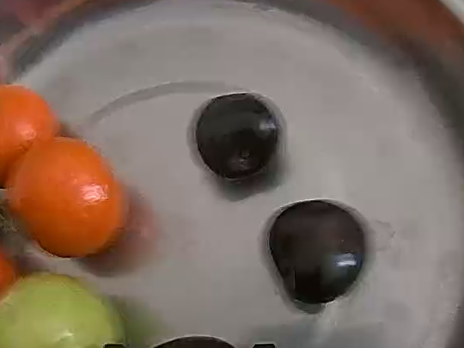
If only the right half of the picture were kept, would the part of the silver tray located at column 410, row 117 be cropped out?
Answer: No
Which way, left or right in the camera's view, would the dark plum located at column 238, row 133 move if kicked on the side turned toward the dark fruit located at column 314, row 237?
Answer: Left
If the dark plum located at column 238, row 133 and the dark fruit located at column 314, row 237 exchange spots in this image, where does the dark plum located at column 238, row 133 sit relative to the dark fruit located at column 314, row 237, right or left?
Answer: Right
